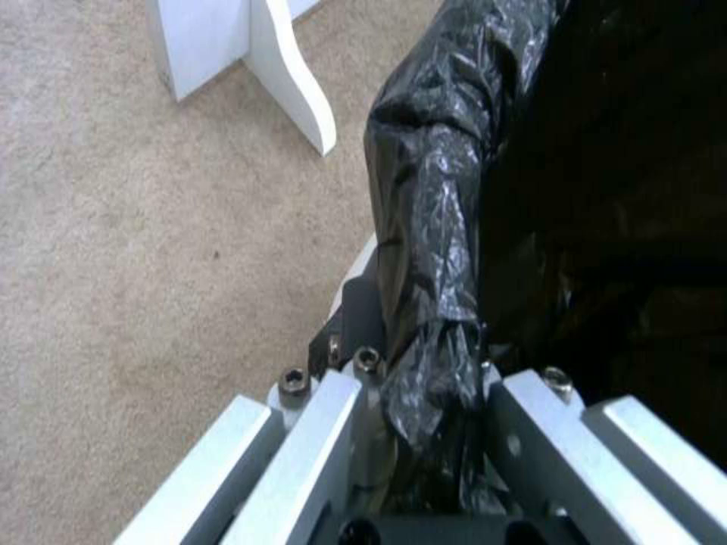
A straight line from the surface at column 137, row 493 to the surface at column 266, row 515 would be 32.8cm long.
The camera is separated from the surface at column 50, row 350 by 32.6cm.
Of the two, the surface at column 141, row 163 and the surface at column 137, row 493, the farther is the surface at column 141, row 163.
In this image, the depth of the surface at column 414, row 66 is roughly 10.9cm.
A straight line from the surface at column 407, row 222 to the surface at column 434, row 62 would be 3.9cm long.
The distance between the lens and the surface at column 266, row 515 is 6.1cm.
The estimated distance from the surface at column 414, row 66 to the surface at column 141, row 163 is 38.8cm.
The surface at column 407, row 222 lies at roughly 9.5cm from the camera.
